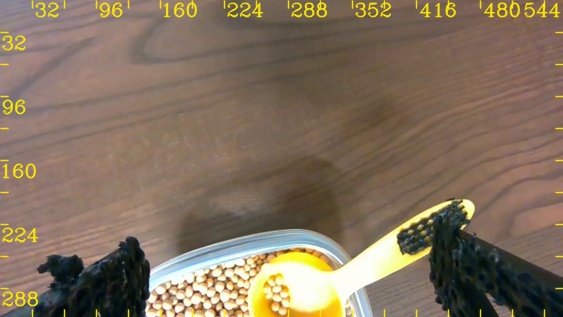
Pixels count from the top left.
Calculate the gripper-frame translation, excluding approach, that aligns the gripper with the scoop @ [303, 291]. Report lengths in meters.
right 0.015 m; down 0.083 m
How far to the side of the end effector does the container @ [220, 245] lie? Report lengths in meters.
left 0.039 m
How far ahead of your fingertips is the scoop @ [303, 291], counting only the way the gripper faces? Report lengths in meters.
0.059 m
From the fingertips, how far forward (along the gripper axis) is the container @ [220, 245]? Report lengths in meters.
0.076 m
